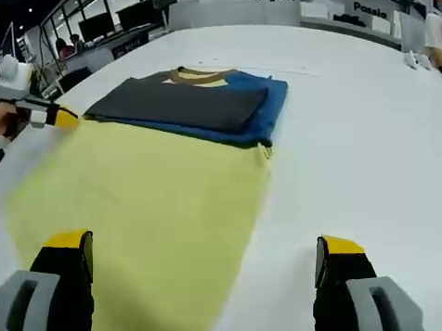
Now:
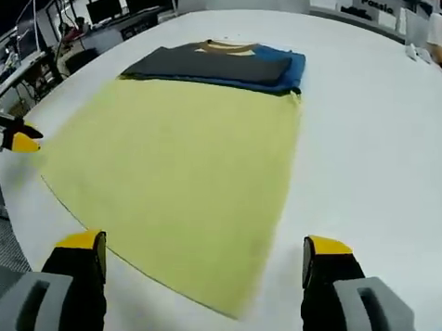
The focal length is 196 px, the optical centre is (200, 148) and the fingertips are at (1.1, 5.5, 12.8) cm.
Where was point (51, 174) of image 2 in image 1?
[19, 225]
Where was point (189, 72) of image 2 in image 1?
[149, 116]
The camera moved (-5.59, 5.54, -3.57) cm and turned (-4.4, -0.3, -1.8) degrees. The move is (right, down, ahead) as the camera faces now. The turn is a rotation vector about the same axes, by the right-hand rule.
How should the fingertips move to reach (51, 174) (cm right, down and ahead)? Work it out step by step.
Same point in image 1: (19, 225)
Lens distortion: too large to triangulate
Depth ≈ 21.2 cm
Right of the camera ≈ -20.5 cm
Down from the camera ≈ 3.7 cm
Offset = (right, down, depth) − fingertips = (-20.5, 3.7, 21.2) − (1.1, 5.5, 12.8) = (-21.6, -1.8, 8.4) cm
Would the fingertips close on that exact spot? no
